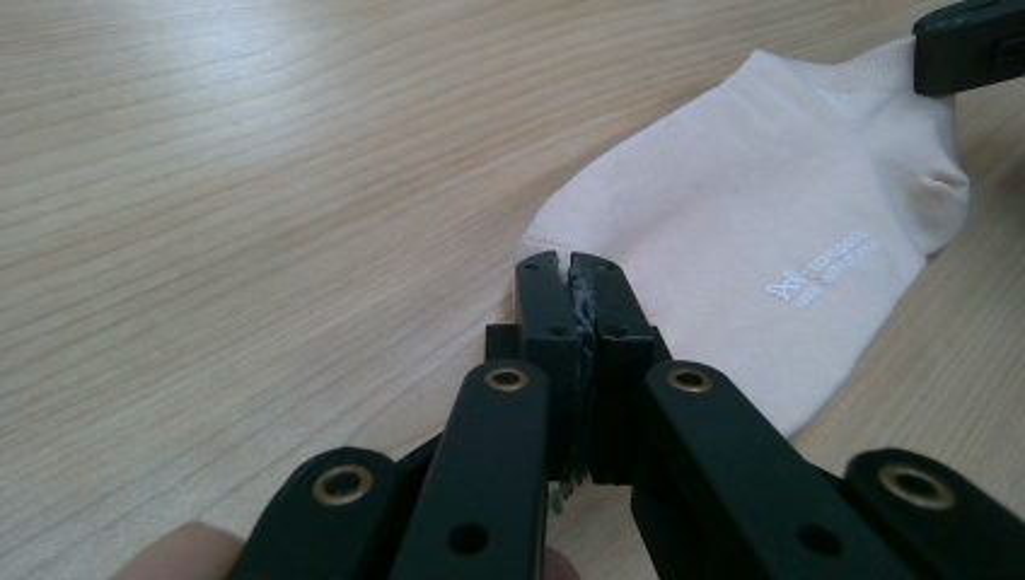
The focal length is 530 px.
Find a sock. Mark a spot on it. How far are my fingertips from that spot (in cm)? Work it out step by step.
Where the fingertips would meet: pixel (557, 325), depth ≈ 11.4 cm
Sock: pixel (774, 206), depth ≈ 15.3 cm
Ahead = object depth - fingertip depth = 15.3 - 11.4 = 3.9 cm
Right of the fingertips ≈ 6.7 cm
Down from the fingertips ≈ -3.2 cm
Straight-line distance = sqrt(ahead^2 + right^2 + down^2) = sqrt(3.9^2 + 6.7^2 + (-3.2)^2) = 8.4 cm
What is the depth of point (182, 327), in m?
0.12
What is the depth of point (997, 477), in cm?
14.5
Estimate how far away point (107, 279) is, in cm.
12.0
